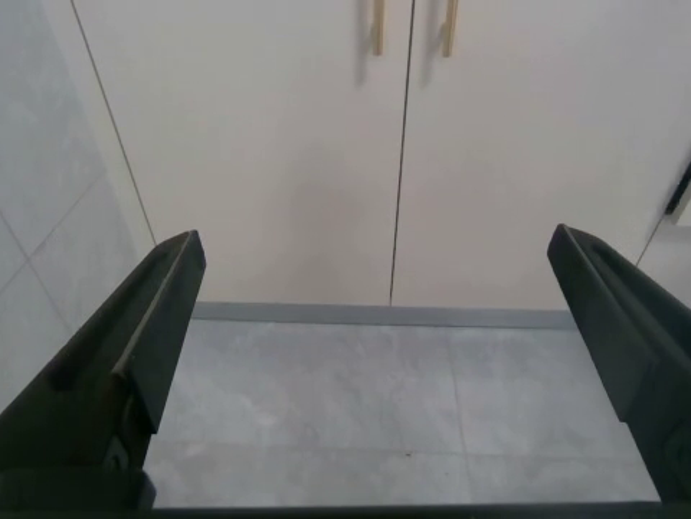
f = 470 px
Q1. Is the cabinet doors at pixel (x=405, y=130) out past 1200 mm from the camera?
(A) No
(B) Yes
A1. (A) No

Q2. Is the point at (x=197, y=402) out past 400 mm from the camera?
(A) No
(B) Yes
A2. (B) Yes

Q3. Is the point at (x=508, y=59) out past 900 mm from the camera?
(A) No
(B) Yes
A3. (A) No

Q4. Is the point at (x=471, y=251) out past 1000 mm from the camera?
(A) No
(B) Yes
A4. (A) No

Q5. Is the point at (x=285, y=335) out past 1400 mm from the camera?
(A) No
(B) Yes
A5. (A) No

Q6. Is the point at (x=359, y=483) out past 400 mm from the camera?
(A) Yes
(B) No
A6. (A) Yes

